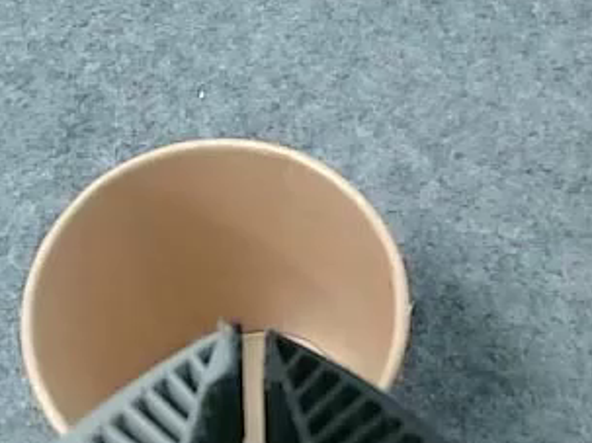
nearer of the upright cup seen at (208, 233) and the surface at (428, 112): upright cup seen at (208, 233)
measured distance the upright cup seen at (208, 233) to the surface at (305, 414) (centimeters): 10.8
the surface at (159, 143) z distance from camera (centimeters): 28.4
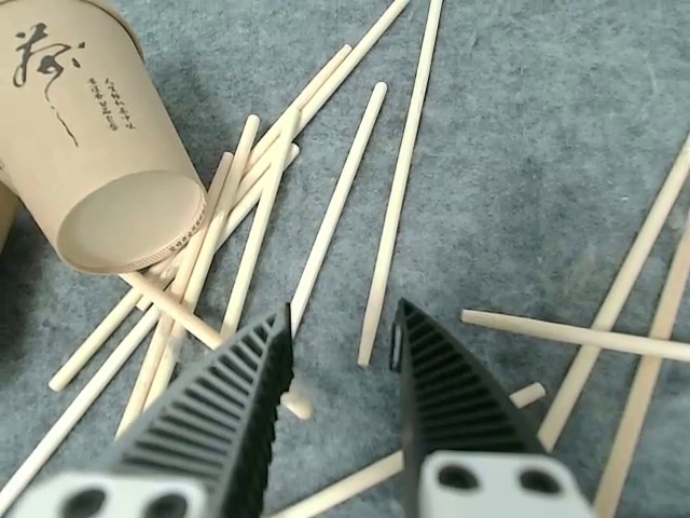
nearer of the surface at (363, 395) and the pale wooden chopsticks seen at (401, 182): surface at (363, 395)
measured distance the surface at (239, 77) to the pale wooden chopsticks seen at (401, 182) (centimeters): 10.0
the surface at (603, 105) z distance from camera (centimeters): 20.5
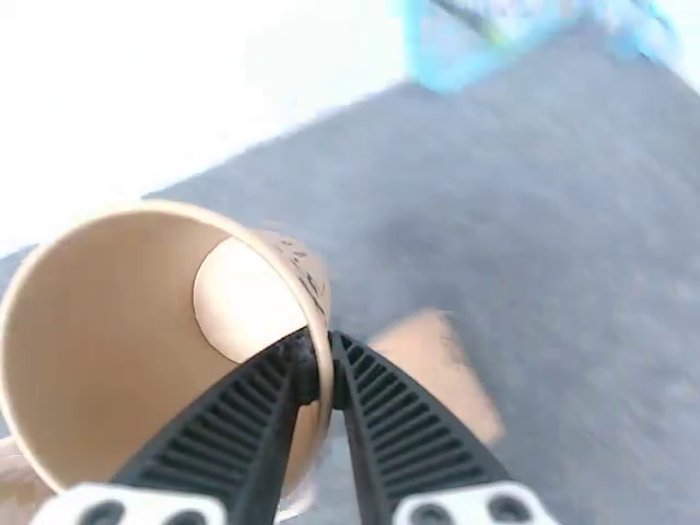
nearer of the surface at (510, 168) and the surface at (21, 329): surface at (21, 329)
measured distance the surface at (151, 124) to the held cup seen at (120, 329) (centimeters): 32.2
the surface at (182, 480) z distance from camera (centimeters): 8.0
